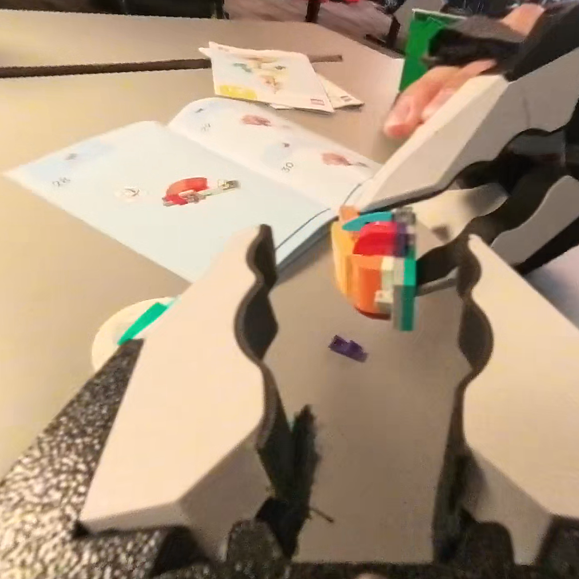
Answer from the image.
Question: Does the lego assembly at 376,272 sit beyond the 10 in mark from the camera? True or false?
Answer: false

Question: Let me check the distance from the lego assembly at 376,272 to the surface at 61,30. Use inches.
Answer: 21.6 in

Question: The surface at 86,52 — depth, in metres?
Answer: 0.499 m

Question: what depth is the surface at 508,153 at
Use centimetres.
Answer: 19.6 cm

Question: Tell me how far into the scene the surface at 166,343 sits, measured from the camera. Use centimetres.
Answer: 9.5 cm

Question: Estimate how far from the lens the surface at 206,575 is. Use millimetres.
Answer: 55 mm

